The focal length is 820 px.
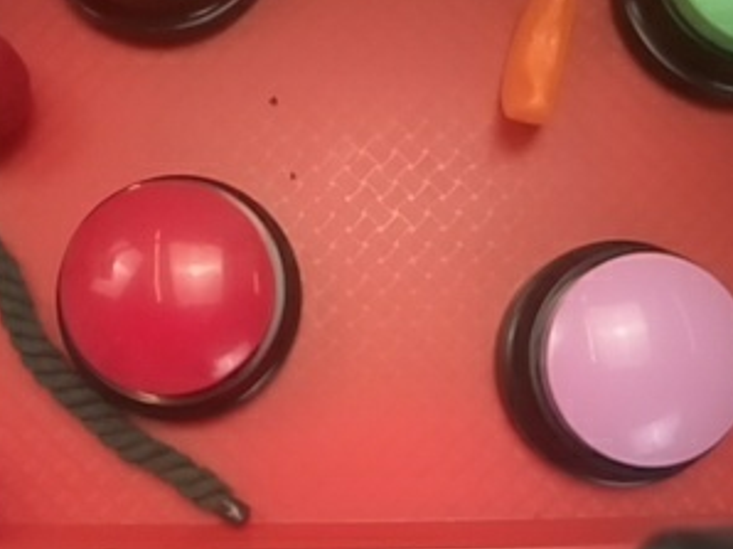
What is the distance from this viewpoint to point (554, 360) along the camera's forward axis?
0.274m

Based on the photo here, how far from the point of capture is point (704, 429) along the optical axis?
0.273m

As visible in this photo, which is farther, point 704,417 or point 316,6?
point 316,6

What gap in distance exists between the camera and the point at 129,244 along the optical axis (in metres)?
0.268

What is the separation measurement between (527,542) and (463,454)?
0.039 metres

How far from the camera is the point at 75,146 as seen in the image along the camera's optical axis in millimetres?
307

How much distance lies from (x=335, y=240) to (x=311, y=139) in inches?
1.57

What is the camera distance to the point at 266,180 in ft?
1.015

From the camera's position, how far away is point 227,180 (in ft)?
1.012

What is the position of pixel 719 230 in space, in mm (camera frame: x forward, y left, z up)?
(317, -135, 17)

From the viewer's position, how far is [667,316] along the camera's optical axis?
0.903 ft

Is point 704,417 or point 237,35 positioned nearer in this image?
point 704,417

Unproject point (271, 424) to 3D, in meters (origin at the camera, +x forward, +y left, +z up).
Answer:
(0.293, 0.034, -0.054)

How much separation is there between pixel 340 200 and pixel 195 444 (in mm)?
105

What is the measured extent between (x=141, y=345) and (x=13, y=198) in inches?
3.37

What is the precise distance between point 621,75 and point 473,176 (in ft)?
0.233

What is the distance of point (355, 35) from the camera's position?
0.321 m

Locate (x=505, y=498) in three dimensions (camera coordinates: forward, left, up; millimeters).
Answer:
(294, -51, -81)

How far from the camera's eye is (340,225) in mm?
308
